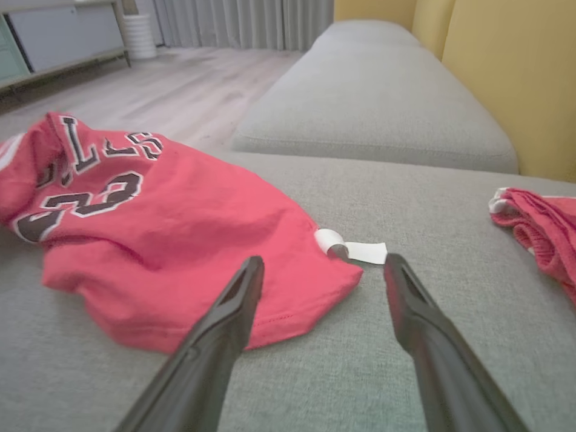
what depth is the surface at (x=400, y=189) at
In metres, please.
0.317m
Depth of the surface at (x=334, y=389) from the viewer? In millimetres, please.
154mm
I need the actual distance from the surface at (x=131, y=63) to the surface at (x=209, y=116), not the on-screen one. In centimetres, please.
178.4cm
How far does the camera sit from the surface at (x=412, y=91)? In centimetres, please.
68.1cm
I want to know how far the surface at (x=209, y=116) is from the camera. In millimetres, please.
1712mm
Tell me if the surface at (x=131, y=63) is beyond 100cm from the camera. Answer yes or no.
yes
